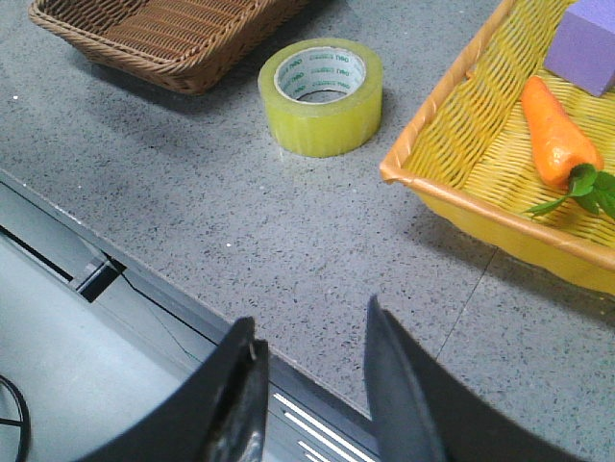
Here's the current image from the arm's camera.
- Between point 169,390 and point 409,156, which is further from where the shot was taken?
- Point 169,390.
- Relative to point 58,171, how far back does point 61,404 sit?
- ~79 centimeters.
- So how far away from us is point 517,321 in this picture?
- ~32 centimeters.
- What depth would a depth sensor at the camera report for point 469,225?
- ~31 centimeters.
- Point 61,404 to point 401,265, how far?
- ~122 centimeters.
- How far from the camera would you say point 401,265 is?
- ~35 centimeters.
